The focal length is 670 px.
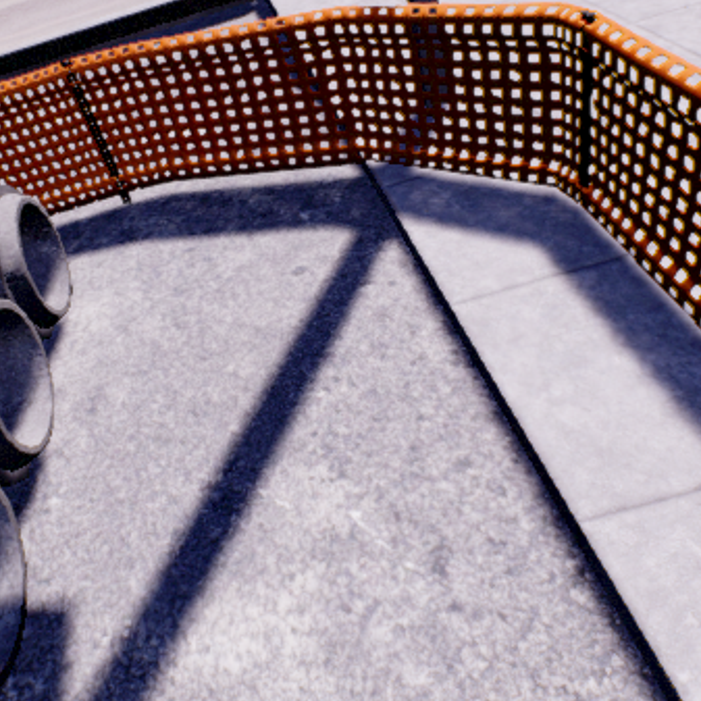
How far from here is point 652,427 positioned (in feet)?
9.96

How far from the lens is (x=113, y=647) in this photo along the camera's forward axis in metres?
2.87

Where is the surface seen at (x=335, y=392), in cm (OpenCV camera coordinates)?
(-10, 19, 359)

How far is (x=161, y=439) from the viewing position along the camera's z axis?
11.6ft

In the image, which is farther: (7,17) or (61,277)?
(7,17)

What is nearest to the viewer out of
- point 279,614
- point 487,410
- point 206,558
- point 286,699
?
point 286,699

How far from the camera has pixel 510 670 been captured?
266cm

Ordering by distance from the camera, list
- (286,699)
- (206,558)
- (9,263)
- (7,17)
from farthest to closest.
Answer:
(7,17) → (9,263) → (206,558) → (286,699)

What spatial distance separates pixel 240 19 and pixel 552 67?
6.69 meters

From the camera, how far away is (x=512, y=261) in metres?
3.82

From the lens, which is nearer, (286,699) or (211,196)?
(286,699)

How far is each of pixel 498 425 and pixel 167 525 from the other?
160 cm

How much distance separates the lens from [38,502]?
3.39 meters

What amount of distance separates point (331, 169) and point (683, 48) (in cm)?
273

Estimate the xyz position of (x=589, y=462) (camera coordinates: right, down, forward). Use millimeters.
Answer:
(916, 406, 2969)

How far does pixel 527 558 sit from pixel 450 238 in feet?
6.05

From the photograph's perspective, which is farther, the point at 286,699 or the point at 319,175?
the point at 319,175

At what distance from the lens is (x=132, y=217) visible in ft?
16.7

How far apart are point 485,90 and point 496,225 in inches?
32.3

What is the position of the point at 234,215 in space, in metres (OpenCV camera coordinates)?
(-0.89, -1.03, 4.86)

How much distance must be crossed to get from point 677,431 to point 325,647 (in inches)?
63.9

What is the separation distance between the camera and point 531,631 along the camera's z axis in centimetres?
274

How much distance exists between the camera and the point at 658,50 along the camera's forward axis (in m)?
2.89
